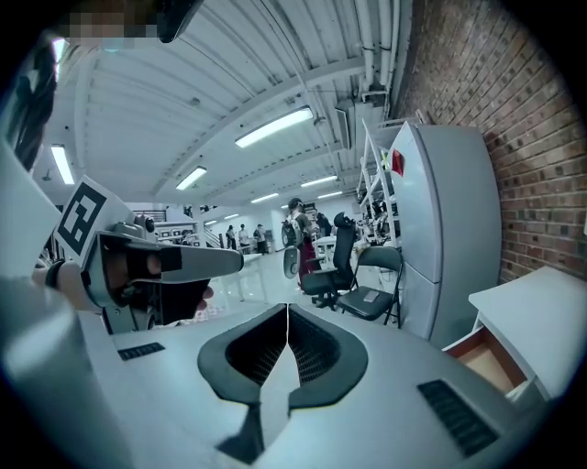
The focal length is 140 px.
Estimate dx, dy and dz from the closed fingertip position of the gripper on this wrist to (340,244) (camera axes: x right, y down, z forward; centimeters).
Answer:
(56.3, 5.5, 140.0)

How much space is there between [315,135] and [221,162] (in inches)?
84.18

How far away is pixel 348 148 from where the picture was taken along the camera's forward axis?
247.0 cm

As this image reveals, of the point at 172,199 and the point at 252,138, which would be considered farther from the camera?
the point at 172,199

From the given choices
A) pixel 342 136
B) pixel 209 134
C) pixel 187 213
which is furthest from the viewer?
pixel 187 213

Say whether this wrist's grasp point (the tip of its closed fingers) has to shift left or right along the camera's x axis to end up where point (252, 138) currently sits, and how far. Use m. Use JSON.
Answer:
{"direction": "left", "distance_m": 0.583}

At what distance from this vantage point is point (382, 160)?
3.656 ft

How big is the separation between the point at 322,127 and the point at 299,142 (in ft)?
1.96

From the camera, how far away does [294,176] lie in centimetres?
368.6

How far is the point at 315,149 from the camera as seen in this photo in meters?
2.94

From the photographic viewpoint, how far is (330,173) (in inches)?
145.14

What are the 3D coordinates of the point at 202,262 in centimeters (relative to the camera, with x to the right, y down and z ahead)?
(-7.6, 2.4, 10.4)

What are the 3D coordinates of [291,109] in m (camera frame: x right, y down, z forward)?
(-0.009, -1.899, 1.652)

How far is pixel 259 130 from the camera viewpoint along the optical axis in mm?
1626

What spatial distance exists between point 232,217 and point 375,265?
12.144 feet

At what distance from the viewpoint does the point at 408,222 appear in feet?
2.49

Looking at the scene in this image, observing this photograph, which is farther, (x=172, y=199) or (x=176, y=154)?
(x=172, y=199)

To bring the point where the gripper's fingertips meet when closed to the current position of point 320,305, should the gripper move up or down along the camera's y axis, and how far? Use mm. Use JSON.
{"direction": "down", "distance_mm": 777}

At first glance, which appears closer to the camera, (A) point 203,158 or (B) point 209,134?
(B) point 209,134

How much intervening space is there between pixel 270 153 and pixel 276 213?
1583 mm

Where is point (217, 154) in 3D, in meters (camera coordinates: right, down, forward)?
(-1.520, -1.655, 2.388)

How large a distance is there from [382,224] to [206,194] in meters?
4.40

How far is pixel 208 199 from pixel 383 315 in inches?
184.55

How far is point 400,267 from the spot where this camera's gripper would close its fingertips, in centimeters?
112.7

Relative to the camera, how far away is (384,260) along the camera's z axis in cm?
99.3

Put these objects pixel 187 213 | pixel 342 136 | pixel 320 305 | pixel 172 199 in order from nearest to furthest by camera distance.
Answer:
1. pixel 320 305
2. pixel 342 136
3. pixel 172 199
4. pixel 187 213

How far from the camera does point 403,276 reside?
36.15 inches
